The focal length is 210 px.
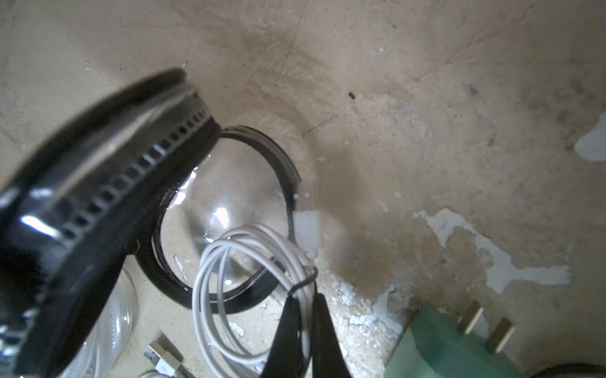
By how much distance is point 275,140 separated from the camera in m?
0.131

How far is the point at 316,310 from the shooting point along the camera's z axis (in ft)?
0.271

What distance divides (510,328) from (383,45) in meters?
0.138

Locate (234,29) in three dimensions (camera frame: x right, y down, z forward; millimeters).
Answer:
(-43, -96, 137)

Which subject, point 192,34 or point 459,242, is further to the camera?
point 192,34

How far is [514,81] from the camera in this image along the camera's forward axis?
4.00 inches

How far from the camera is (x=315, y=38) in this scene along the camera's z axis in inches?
4.89

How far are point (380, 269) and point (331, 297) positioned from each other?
0.032 metres

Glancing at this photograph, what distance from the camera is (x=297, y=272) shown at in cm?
8.9

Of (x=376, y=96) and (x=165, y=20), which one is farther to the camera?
(x=165, y=20)

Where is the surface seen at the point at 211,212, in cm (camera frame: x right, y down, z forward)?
(-6.1, 1.5, 14.3)

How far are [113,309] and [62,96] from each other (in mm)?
167

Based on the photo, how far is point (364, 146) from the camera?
119 mm

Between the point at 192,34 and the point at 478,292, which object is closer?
the point at 478,292

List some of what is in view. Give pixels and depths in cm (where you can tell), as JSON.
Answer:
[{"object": "coiled white cable", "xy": [244, 232]}, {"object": "teal plug", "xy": [452, 346], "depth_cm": 8.8}]

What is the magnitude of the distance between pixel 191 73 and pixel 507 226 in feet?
0.662

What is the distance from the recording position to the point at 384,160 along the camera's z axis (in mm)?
116

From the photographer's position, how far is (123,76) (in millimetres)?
159
